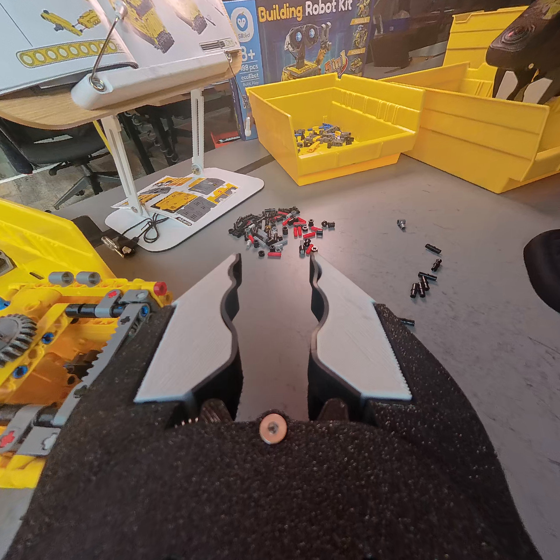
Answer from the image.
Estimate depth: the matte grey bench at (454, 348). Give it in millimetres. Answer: It's about 185 millimetres away.
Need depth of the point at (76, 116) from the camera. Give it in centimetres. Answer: 20.1 centimetres from the camera.
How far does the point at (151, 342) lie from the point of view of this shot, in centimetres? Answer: About 7.7 centimetres from the camera.
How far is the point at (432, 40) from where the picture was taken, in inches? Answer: 29.0 inches, roughly.
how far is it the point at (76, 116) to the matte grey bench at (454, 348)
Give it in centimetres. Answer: Roughly 36.7 centimetres in a straight line.
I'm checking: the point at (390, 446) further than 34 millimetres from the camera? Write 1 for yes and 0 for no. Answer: 1
